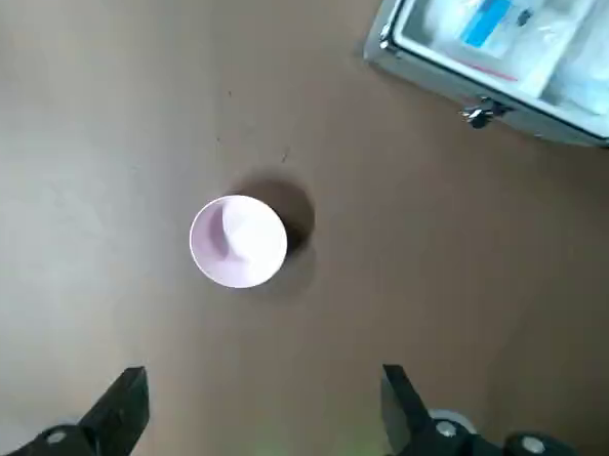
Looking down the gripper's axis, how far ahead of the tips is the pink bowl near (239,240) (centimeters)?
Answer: roughly 37.2 centimeters
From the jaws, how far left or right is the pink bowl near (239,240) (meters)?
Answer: left by 0.059 meters
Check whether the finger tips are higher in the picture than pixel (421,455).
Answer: yes
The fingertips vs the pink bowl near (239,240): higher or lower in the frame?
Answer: lower
